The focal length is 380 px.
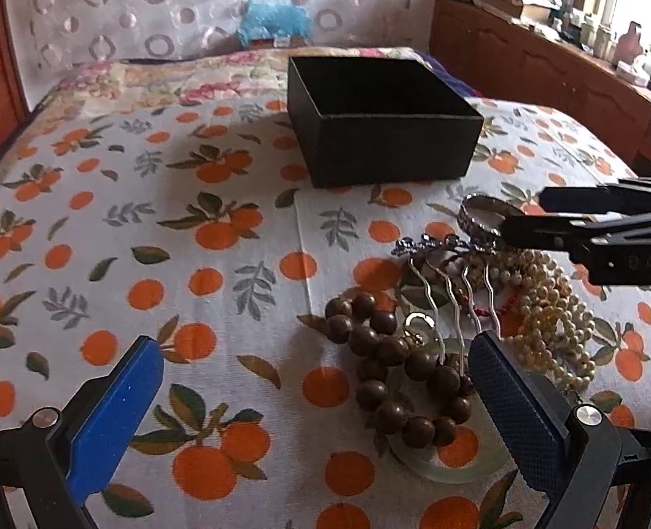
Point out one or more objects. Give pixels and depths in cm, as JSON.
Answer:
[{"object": "bed", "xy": [169, 280], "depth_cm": 19.9}]

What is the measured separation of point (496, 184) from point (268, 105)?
22.8cm

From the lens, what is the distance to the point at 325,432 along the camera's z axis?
153 mm

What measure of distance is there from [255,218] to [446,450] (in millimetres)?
175

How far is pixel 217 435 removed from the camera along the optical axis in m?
0.147

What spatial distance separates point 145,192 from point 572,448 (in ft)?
0.901

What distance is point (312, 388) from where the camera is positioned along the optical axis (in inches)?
6.56

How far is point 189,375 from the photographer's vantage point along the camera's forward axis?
0.164 meters

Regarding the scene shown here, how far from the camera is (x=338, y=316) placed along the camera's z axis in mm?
176

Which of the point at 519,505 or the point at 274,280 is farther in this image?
the point at 274,280

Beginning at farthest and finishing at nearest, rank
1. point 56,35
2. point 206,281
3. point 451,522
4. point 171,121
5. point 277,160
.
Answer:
point 56,35, point 171,121, point 277,160, point 206,281, point 451,522

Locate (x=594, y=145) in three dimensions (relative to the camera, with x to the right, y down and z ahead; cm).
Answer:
(35.1, -14.4, 38.0)

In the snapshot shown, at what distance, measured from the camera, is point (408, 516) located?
0.129m

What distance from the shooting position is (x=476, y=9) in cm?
152.7

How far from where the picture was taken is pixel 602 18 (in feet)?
4.149

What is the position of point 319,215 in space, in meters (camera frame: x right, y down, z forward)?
(-0.004, -0.031, 0.245)

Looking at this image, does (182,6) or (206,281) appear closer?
(206,281)

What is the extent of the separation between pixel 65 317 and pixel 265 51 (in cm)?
133.0
